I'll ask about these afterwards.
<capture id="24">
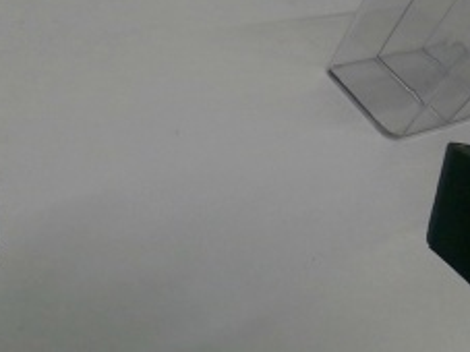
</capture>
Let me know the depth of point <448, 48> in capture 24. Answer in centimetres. 21.4 centimetres
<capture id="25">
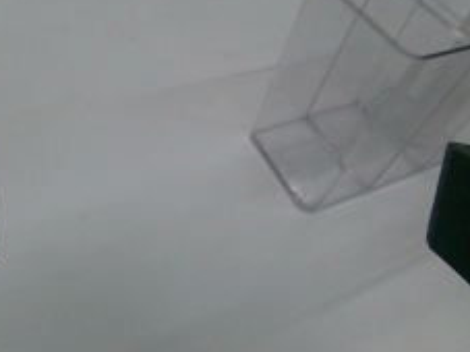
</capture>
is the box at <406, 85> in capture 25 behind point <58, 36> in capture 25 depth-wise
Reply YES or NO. NO
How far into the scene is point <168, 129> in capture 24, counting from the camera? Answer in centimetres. 20.6 centimetres
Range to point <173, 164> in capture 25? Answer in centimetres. 24.0 centimetres
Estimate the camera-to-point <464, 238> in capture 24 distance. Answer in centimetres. 9.3 centimetres
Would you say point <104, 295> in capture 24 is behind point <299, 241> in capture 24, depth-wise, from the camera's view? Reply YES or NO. NO
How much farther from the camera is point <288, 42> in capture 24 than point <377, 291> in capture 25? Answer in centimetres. 5.0 centimetres
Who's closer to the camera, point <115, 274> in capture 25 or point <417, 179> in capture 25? point <115, 274> in capture 25
